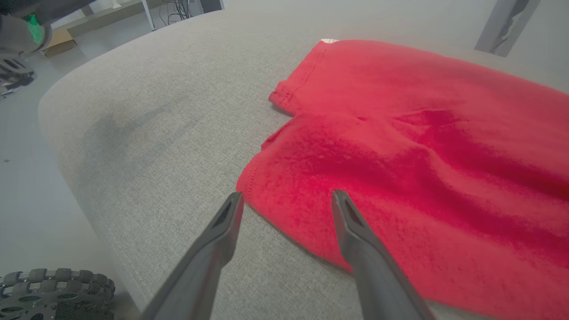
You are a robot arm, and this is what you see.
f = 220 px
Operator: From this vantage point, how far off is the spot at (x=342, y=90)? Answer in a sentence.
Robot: I'd estimate 214 millimeters.
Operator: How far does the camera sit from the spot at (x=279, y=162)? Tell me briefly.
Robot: Somewhere near 155 millimeters.
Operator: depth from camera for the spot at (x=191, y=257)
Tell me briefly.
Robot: 72 millimeters from the camera.
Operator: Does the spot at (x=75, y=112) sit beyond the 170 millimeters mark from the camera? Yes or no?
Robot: yes
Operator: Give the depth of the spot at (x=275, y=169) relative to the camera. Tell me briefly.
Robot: 155 millimeters or so.
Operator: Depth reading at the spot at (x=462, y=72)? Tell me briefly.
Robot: 184 millimeters, roughly.
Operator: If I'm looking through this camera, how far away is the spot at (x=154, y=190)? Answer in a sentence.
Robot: That's 191 millimeters.
